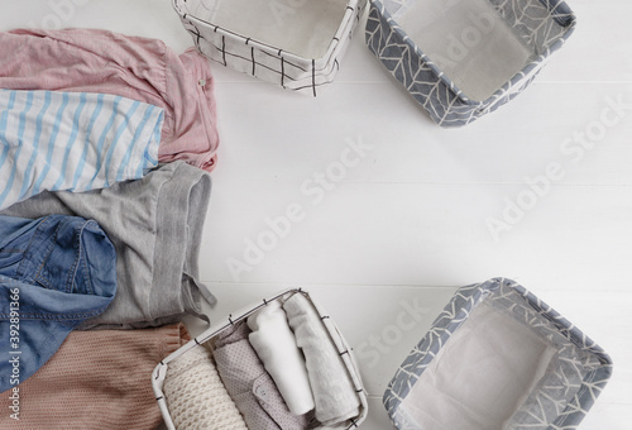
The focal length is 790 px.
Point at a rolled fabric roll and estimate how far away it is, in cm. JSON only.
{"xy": [322, 363], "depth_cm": 93.5}
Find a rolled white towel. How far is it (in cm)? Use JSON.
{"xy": [281, 357], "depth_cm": 94.4}
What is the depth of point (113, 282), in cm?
99.7
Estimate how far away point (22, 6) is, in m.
1.145
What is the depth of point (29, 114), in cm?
102.3
